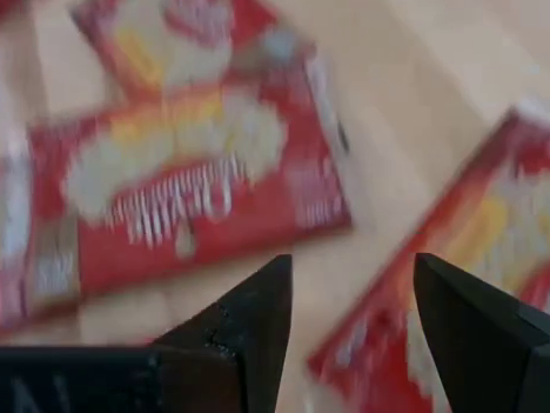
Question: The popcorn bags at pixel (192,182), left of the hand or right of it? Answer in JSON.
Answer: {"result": "left"}

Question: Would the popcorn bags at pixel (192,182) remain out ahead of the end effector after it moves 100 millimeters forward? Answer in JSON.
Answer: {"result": false}

